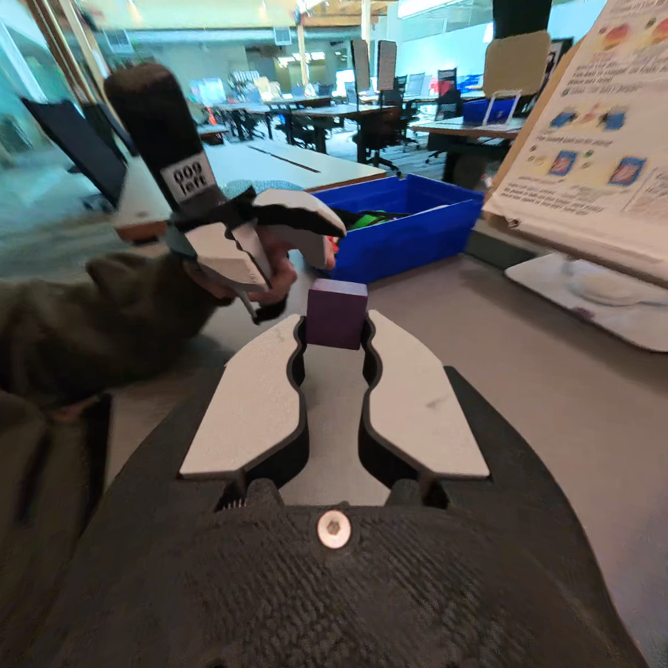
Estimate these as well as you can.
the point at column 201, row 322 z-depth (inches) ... 13
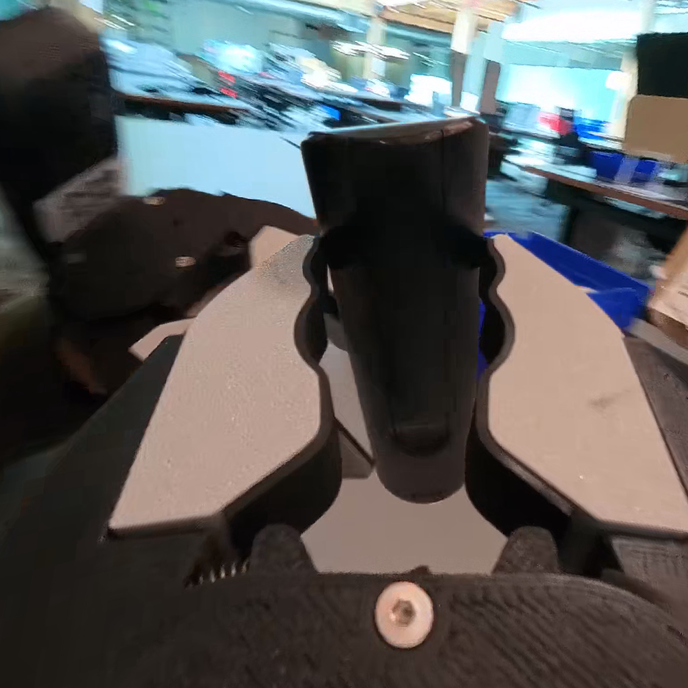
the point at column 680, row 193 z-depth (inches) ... 72
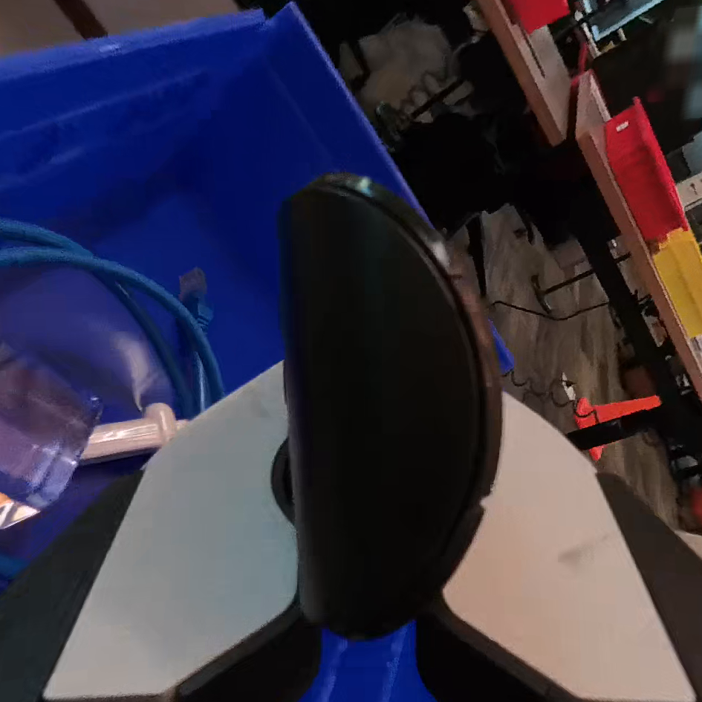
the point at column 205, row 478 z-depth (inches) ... 4
